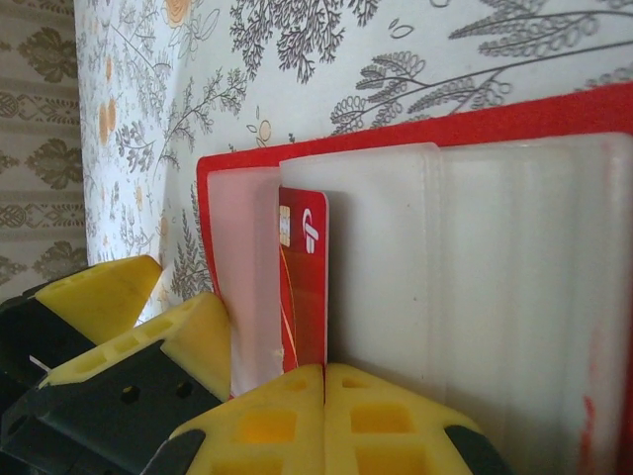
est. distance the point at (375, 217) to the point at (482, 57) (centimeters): 3.7
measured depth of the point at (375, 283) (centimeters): 8.8
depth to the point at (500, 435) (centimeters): 6.9
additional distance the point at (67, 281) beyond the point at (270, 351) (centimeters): 8.1
